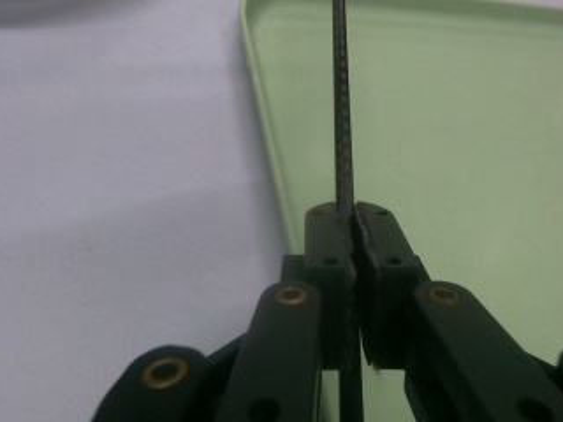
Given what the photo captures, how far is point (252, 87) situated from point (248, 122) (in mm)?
15

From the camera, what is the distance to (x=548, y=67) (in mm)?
239

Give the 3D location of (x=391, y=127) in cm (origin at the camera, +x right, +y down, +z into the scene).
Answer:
(5.5, -4.1, 18.6)

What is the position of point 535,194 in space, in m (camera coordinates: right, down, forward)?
(0.134, -0.009, 0.191)

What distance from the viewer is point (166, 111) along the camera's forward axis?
164 mm

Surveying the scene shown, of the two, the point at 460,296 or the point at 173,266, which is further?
the point at 173,266

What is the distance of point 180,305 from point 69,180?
0.061 meters

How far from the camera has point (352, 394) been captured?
76 mm

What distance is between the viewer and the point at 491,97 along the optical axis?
0.213 meters

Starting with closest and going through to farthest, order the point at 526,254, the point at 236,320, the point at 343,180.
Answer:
the point at 343,180 < the point at 236,320 < the point at 526,254

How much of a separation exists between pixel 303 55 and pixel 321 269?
0.148 m

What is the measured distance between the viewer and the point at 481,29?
237mm

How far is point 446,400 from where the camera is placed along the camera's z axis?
60 mm

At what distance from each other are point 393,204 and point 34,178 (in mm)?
140

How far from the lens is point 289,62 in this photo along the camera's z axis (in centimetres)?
18.7

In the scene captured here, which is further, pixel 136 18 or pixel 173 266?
pixel 136 18

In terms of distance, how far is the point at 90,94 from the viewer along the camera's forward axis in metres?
0.159
